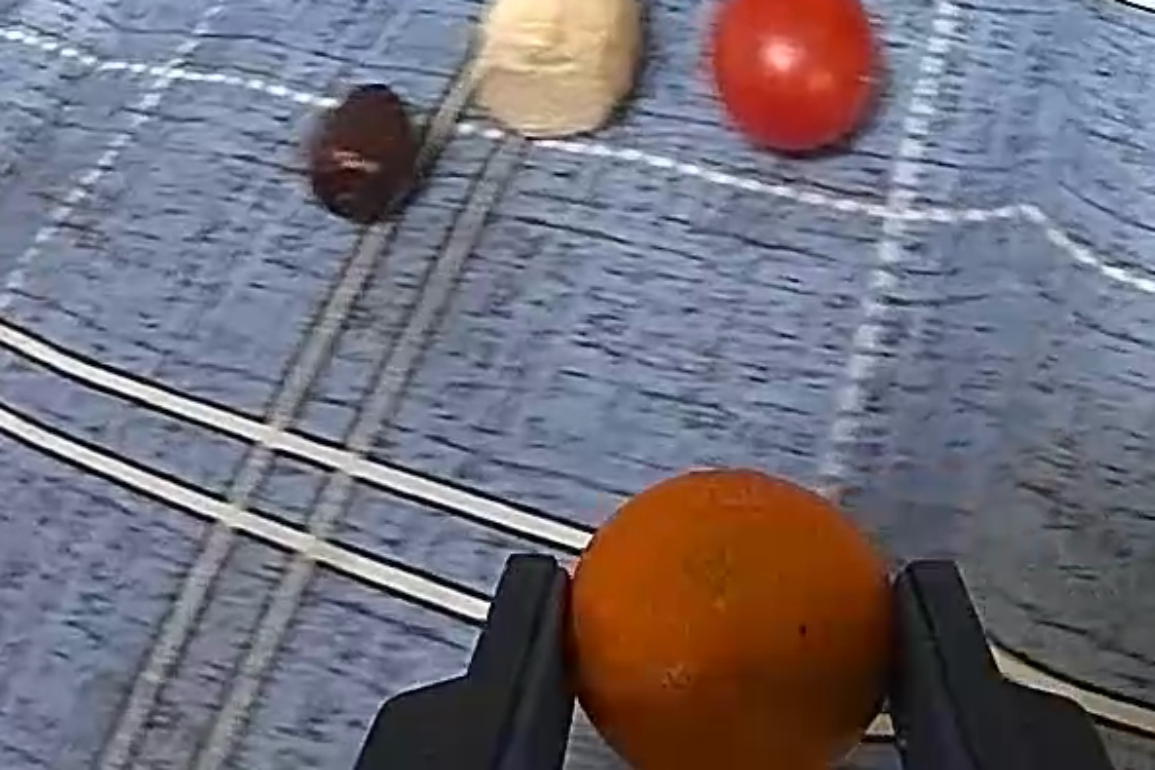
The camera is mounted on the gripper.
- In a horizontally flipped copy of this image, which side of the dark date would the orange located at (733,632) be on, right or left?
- left
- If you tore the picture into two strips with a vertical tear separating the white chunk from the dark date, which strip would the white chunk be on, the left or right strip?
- right
